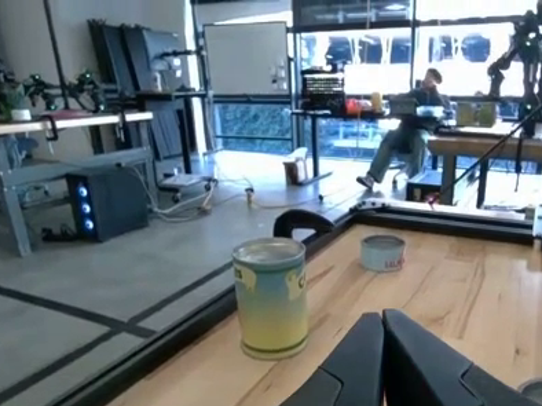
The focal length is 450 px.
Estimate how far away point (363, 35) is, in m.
4.380
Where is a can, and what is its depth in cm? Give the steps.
Position in the image: (268, 259)
Edge pixels: (268, 238), (273, 358)
Span in pixels = sqrt((273 - 268)^2 + (358 - 238)^2) = 120 px
Physical span ≈ 11.4 cm
Distance from the camera = focal length * physical span / span in pixels = 450 * 11.4 / 120 = 42.8 cm
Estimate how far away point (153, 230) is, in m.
3.444
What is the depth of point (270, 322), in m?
0.409
